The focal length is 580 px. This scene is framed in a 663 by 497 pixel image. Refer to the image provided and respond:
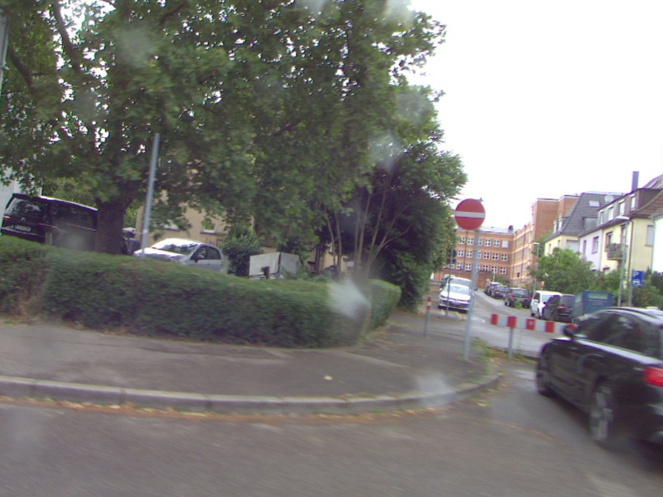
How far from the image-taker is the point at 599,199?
75.5m

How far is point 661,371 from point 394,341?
282 inches

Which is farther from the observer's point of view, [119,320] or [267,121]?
[267,121]

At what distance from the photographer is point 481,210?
36.4 feet

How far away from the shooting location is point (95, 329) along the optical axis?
7678 mm

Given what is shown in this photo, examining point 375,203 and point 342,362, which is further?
point 375,203

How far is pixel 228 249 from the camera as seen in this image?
28.6 meters

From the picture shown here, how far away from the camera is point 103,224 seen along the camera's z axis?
13.8 m

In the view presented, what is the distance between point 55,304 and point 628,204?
53.5m

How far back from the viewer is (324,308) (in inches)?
362

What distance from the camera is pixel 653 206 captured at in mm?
47717

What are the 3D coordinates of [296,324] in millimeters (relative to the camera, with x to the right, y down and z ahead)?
(-562, 1126, 8919)

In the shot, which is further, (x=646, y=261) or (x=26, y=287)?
(x=646, y=261)

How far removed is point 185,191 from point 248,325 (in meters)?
2.72

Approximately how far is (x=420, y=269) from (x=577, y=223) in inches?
2098

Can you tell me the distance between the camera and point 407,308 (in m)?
26.0

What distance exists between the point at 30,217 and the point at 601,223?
57206 mm

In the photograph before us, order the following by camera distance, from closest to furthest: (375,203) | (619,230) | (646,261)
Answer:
(375,203)
(646,261)
(619,230)

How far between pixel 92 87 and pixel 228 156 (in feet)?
8.10

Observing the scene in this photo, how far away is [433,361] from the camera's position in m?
10.4

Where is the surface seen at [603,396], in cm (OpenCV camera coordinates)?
(292, 156, 681)

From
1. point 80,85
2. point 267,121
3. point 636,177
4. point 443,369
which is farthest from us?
point 636,177

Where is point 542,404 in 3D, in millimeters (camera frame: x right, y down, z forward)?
(2931, 2123, 8685)
